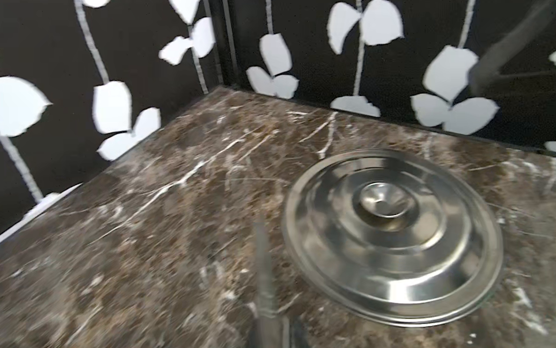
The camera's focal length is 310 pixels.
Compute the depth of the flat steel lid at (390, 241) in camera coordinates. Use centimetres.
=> 36.5 cm
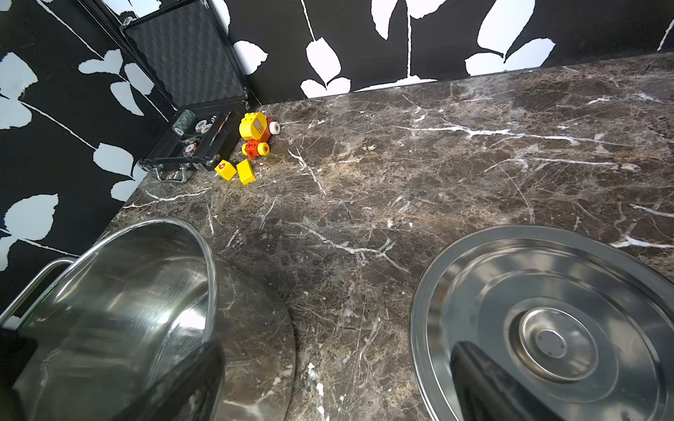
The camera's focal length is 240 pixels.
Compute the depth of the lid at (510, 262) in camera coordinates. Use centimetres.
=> 27.9 cm
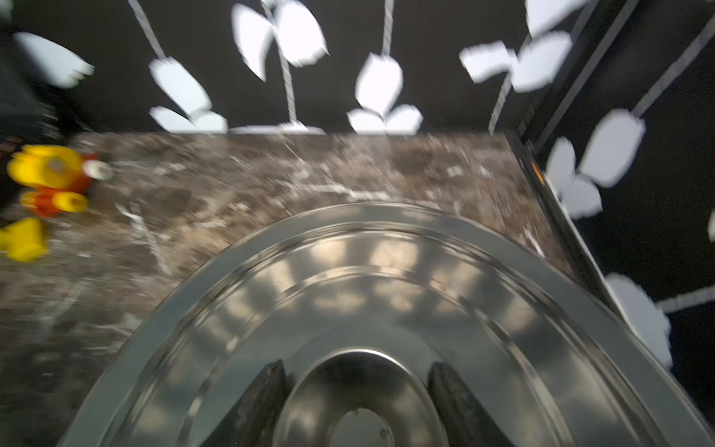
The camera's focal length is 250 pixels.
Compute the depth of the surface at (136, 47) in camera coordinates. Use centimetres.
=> 37.7 cm
